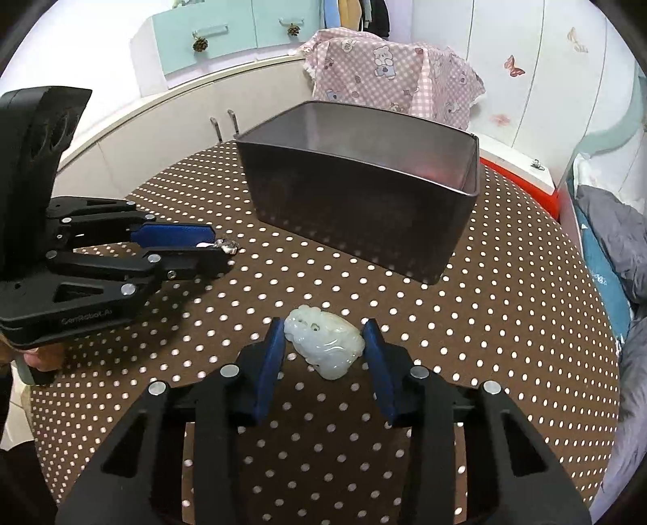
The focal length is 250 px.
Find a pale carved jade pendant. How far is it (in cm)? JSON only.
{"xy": [324, 345], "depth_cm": 11.5}
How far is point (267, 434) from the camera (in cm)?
9.6
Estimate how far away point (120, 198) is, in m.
0.51
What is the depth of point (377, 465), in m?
0.09
